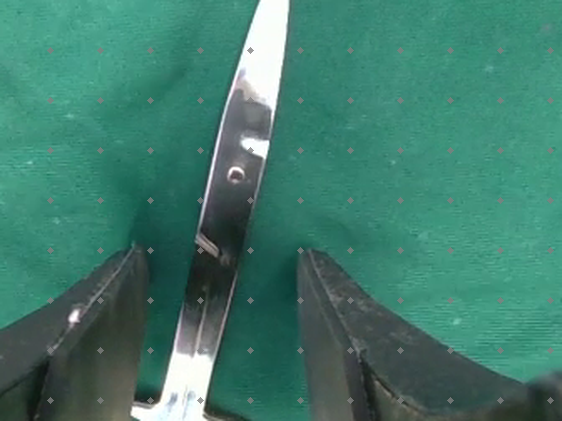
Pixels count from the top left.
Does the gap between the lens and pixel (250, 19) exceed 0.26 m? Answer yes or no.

no

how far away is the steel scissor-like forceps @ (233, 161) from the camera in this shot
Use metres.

0.141 m

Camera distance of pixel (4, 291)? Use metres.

0.148 m

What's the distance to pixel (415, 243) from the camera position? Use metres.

0.148 m

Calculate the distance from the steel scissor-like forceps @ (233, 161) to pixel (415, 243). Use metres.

0.045 m

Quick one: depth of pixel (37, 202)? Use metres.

0.143 m

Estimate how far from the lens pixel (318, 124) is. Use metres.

0.140 m

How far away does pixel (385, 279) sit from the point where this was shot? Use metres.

0.151 m

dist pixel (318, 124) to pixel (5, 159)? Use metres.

0.068 m

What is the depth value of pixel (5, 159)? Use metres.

0.139 m

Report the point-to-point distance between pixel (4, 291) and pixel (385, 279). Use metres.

0.088 m

